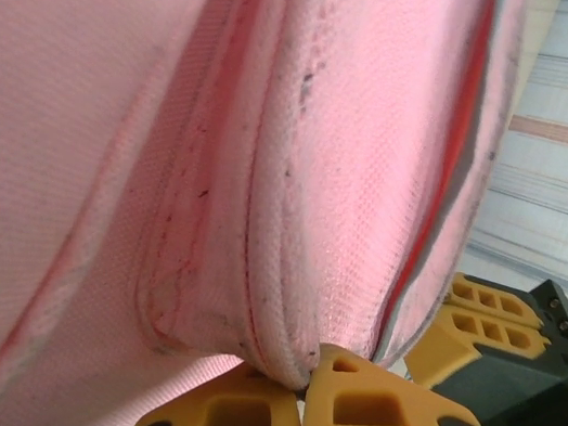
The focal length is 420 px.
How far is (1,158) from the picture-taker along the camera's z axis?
0.207ft

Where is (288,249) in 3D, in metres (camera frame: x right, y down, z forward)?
(0.001, 0.006, 0.071)

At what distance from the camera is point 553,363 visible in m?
0.169

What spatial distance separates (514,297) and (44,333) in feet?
0.656

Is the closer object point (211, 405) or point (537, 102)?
point (211, 405)

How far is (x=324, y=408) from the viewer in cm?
6.6

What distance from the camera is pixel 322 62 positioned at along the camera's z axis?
70mm

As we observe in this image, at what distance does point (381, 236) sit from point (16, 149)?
0.081 metres

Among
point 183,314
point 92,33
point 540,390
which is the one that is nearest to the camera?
point 92,33

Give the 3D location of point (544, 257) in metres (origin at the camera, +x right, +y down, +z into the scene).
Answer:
(0.426, 0.073, 0.673)

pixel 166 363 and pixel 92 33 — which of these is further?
pixel 166 363

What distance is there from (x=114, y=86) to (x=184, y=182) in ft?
0.069

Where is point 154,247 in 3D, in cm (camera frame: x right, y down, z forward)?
(-2.6, 0.7, 8.6)

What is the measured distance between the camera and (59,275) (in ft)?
0.248

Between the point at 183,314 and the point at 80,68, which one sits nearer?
the point at 80,68

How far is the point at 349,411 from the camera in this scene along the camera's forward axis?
7.2cm

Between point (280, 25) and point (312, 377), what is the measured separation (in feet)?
0.198

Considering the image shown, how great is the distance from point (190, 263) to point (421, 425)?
0.050m

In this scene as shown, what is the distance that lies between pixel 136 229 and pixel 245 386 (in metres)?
0.036

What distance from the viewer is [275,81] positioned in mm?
67

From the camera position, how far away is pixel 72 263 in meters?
0.076

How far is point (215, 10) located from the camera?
76mm

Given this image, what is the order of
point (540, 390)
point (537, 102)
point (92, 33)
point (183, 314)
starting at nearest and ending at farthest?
point (92, 33) → point (183, 314) → point (540, 390) → point (537, 102)
